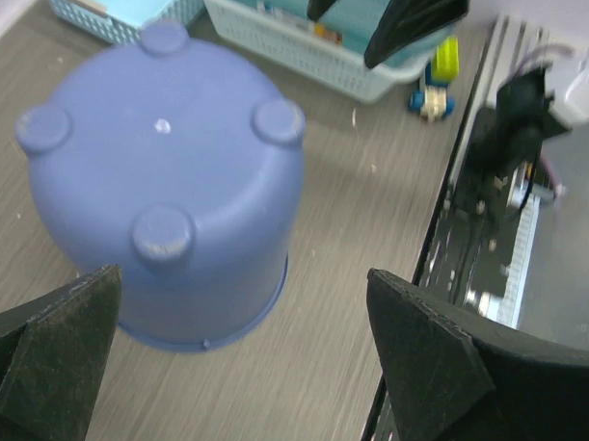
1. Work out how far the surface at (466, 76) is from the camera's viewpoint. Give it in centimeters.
71.1
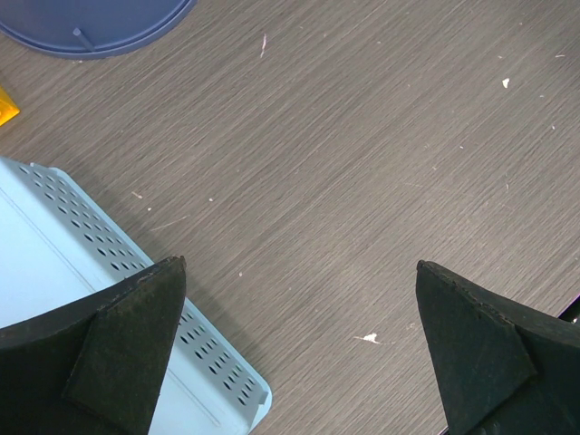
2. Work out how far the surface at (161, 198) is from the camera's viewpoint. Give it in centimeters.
36.1
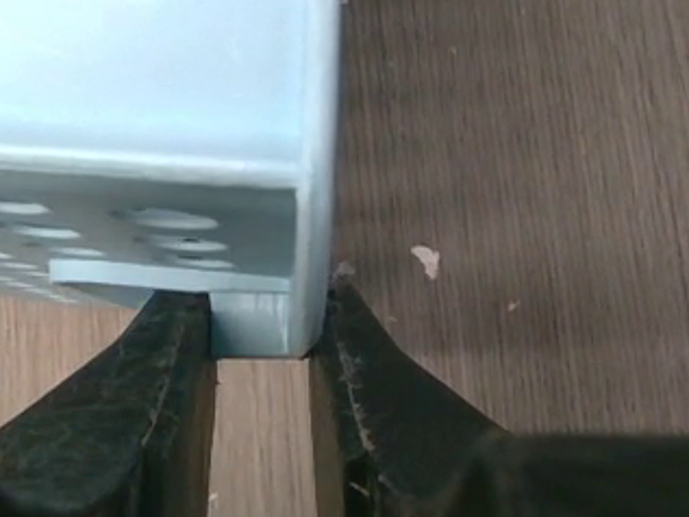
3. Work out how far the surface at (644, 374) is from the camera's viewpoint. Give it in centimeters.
26.8
